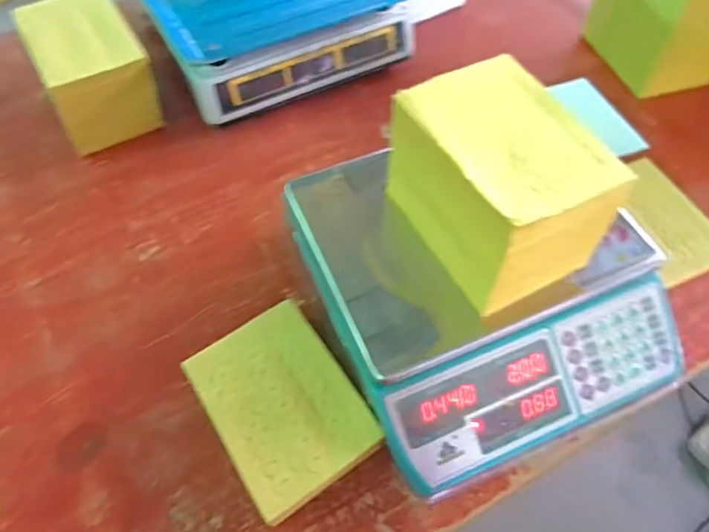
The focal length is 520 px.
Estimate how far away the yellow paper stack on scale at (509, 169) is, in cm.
44.7
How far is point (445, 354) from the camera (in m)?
0.456
